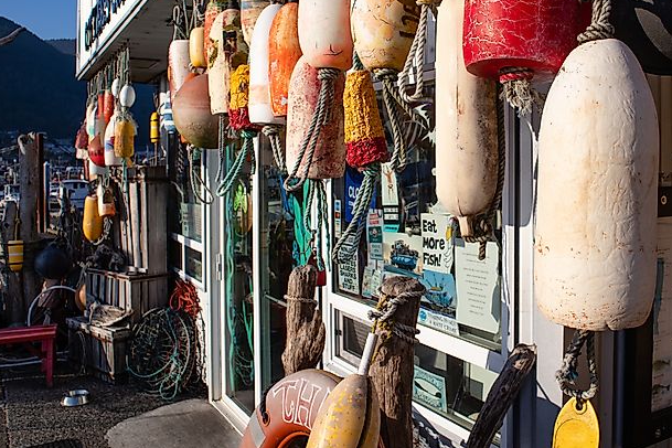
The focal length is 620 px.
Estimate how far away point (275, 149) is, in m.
1.964
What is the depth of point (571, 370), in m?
1.056
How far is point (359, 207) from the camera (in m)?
1.607
